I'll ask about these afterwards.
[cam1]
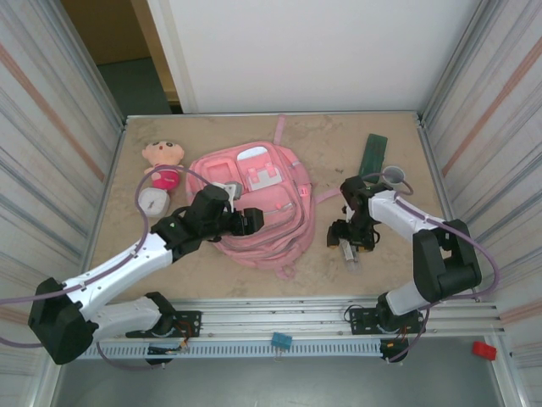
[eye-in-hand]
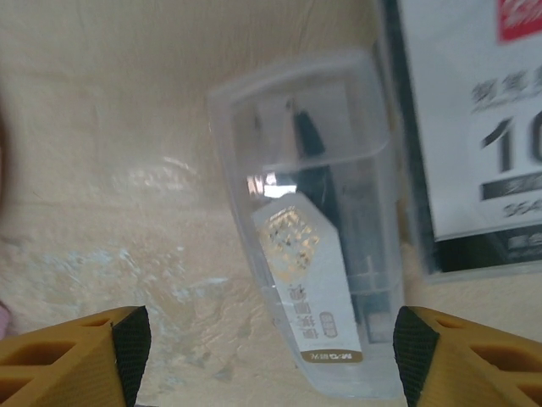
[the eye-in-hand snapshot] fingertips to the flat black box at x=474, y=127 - 4.6cm to the right, 5.5cm up, 0.8cm forward
